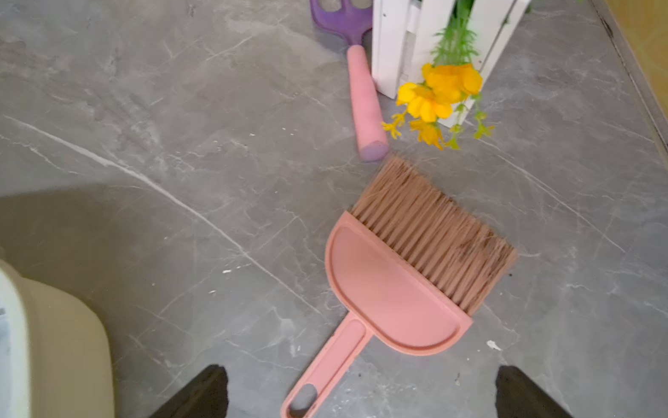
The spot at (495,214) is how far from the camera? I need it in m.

about 0.230 meters

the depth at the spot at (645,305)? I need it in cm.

about 20.1 centimeters

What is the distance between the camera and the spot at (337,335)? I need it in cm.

about 20.6 centimeters

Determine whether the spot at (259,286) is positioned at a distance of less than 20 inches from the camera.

yep

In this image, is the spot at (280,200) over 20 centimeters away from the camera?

yep

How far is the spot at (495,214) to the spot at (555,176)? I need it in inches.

about 2.6 inches

